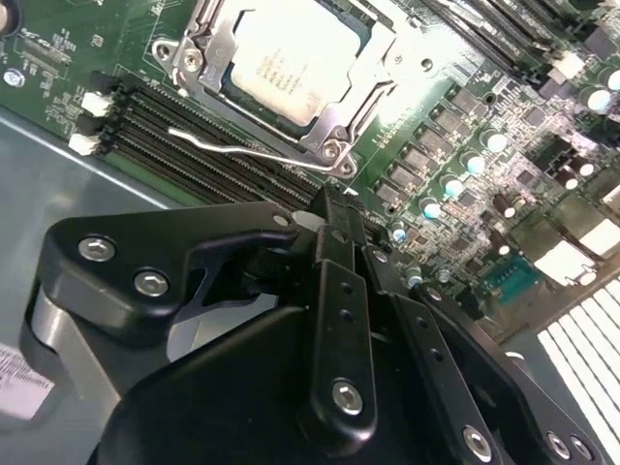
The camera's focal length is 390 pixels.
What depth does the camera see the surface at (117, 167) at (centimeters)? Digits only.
18.7

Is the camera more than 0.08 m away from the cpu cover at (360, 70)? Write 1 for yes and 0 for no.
1

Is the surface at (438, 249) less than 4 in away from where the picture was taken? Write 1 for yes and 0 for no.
0

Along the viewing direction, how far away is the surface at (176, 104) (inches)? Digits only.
6.7

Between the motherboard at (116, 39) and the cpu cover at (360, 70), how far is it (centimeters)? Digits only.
10.2

